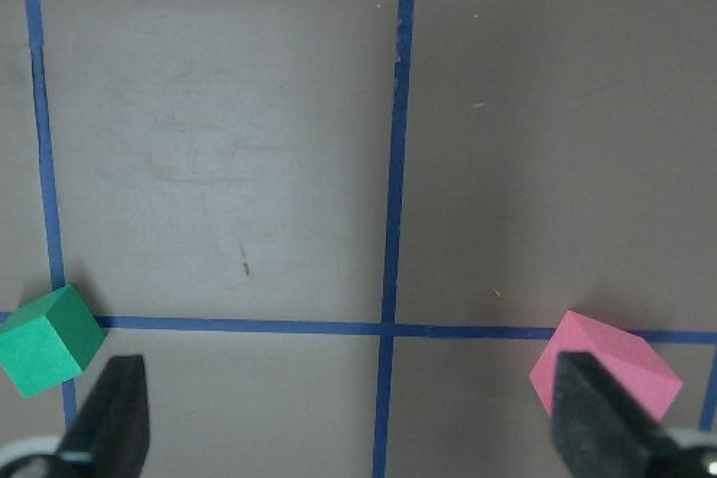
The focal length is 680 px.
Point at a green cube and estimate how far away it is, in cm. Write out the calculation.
Location: (45, 340)
Edge pixels: (24, 305), (73, 379)
Size in pixels = sqrt((73 - 24)^2 + (379 - 305)^2) = 89 px
True size ≈ 6.4 cm
Distance from the camera = focal length * true size / size in pixels = 680 * 6.4 / 89 = 48.9 cm
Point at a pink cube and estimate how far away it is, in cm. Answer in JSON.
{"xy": [625, 358], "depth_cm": 43.0}
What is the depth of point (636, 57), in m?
0.43
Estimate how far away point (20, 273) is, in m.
0.49
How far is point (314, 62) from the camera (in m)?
0.44
